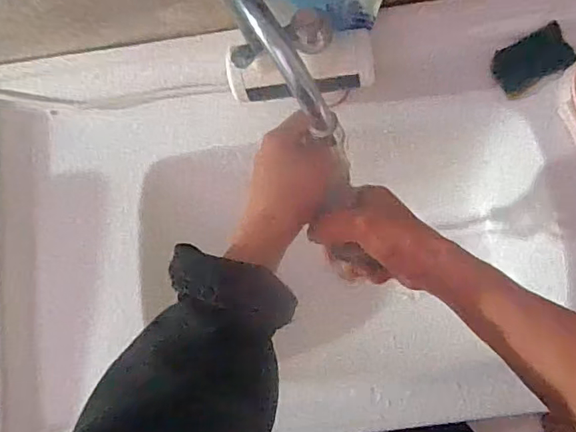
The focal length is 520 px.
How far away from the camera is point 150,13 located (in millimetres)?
592

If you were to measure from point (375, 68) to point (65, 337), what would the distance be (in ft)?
1.524

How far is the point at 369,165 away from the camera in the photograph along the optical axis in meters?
0.628

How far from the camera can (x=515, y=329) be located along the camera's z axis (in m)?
0.362

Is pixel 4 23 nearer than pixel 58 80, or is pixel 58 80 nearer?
pixel 4 23

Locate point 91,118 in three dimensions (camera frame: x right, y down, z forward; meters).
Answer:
(-0.230, -0.114, 0.669)

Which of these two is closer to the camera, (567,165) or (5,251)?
(567,165)

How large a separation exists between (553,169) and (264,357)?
0.395 metres

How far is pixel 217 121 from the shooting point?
64.9 centimetres

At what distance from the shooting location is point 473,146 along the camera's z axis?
606 mm

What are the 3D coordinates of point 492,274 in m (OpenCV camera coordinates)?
(0.158, 0.045, 0.383)

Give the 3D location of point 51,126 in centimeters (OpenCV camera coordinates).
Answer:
(-27.3, -10.2, 66.5)

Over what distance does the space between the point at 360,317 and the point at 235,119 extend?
28.2 cm

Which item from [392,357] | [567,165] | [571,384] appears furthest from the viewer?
[392,357]

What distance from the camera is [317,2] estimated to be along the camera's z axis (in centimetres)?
52.3

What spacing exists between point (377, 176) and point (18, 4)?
409 mm

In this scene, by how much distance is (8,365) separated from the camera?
60.3 cm

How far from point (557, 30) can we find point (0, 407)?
0.738 metres

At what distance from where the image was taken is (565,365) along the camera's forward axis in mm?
341

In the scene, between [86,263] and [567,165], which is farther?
[86,263]

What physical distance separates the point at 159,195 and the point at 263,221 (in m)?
0.262

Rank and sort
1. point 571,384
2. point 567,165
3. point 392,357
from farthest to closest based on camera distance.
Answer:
point 392,357
point 567,165
point 571,384

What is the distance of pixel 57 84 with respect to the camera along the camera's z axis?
663 millimetres
